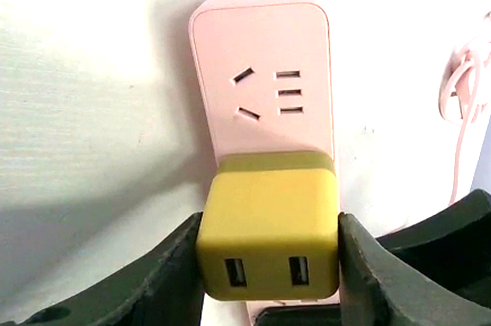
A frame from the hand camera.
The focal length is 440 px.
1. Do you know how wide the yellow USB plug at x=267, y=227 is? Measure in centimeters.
3.8 cm.
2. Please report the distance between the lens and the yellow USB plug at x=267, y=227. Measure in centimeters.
12.4 cm.
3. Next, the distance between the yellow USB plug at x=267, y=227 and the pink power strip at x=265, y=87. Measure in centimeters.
4.5 cm.
